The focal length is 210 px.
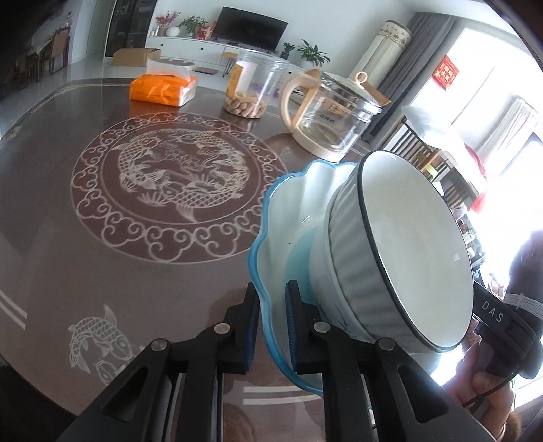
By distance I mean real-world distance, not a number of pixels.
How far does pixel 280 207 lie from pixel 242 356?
0.087 metres

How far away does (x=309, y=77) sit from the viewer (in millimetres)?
335

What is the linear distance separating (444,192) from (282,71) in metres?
3.282

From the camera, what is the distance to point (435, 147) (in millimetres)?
1260

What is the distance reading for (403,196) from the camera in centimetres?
11.5

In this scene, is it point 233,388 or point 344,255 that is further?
point 233,388

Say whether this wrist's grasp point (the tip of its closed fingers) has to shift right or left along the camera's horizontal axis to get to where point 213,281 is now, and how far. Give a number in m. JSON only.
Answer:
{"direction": "left", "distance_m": 0.063}

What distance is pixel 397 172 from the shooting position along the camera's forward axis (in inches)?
4.34

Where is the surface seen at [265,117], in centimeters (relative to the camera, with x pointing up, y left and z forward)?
(28.8, 2.3, 46.2)

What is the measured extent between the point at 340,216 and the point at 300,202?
0.202 ft

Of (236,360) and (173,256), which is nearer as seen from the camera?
(236,360)

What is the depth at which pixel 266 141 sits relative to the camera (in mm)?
395

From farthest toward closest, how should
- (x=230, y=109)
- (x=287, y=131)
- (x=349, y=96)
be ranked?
(x=287, y=131) > (x=230, y=109) > (x=349, y=96)

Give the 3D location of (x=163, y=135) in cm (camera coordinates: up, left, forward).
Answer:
(17.0, 19.3, 29.6)

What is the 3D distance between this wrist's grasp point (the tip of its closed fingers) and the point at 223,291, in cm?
9.5

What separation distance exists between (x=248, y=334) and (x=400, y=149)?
246.9 cm

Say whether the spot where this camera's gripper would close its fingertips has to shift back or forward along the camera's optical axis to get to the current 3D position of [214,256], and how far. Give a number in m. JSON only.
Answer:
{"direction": "forward", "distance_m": 0.092}

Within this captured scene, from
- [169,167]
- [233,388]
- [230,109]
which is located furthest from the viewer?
[230,109]

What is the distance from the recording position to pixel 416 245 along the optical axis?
4.58 inches

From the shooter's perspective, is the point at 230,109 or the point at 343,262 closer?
the point at 343,262

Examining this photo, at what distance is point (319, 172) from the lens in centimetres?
15.1

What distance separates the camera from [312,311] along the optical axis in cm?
9.0

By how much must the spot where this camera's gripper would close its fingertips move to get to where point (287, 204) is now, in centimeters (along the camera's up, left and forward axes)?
(5.4, -0.8, 0.2)

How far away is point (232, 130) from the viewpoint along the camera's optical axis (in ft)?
1.232

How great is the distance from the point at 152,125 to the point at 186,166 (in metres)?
0.139

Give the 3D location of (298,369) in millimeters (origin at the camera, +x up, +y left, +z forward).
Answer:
(-49, -9, 65)

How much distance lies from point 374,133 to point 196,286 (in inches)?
105.78
